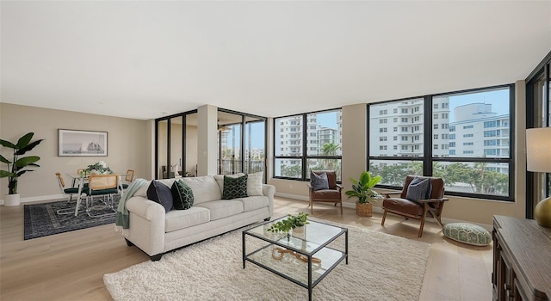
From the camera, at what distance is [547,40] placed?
7.41 feet

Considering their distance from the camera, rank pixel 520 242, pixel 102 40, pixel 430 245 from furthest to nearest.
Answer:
pixel 430 245 > pixel 102 40 > pixel 520 242

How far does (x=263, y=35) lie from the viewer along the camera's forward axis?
2180mm

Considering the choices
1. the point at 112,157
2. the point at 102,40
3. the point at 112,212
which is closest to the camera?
the point at 102,40

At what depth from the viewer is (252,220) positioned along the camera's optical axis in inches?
145

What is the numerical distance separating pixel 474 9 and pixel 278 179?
18.2 ft

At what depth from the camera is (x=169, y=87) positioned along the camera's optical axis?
3.85m

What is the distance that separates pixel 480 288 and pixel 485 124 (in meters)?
2.98

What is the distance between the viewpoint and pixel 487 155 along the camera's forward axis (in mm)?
3791

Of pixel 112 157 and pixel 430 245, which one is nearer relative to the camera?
pixel 430 245

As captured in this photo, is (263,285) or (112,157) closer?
(263,285)

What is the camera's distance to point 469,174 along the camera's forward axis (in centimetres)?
395

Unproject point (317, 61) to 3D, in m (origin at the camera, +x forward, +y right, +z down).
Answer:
(2.78, 0.52, -1.11)

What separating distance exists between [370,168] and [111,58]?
16.3 ft

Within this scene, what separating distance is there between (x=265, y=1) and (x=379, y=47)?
139cm

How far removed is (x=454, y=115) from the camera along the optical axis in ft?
13.4

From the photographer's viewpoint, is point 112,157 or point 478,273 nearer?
point 478,273

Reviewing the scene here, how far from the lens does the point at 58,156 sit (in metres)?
5.86

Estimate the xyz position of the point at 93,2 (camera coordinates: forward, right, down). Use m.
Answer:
(1.72, -1.40, -1.14)

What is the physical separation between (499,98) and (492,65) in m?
1.27

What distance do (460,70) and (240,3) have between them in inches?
121

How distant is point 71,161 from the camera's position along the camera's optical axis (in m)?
6.07

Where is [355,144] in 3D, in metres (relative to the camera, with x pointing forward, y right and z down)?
(5.09, 1.82, -0.15)
